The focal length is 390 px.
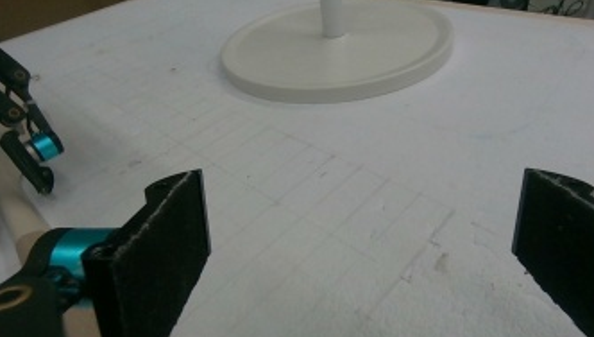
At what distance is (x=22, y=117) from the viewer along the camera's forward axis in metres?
0.228

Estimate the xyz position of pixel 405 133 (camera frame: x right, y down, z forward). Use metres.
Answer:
(0.067, -0.022, 0.238)

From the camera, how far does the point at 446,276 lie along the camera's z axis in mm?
157

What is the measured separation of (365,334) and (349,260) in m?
0.035

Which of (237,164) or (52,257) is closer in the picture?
(52,257)

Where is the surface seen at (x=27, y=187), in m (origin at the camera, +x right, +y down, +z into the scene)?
(-0.172, 0.012, 0.258)

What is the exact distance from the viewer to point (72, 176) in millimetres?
259

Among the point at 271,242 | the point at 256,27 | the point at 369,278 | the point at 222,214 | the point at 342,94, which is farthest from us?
the point at 256,27

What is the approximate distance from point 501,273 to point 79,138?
0.291m

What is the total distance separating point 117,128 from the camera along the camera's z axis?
0.988 ft

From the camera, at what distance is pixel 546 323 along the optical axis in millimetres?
135

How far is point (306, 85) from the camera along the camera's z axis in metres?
0.283

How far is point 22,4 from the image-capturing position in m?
1.504

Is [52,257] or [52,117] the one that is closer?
[52,257]

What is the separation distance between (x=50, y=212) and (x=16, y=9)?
166.0 cm

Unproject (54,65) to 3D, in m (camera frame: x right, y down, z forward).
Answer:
(-0.261, -0.111, 0.435)

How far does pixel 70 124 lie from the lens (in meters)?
0.318

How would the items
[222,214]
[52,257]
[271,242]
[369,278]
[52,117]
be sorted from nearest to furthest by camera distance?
[52,257] < [369,278] < [271,242] < [222,214] < [52,117]

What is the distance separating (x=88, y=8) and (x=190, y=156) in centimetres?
173.9

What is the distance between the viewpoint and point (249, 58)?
1.109ft

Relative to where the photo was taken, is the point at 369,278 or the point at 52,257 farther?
the point at 369,278

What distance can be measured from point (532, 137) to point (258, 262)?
0.169 meters

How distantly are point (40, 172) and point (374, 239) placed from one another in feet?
0.628
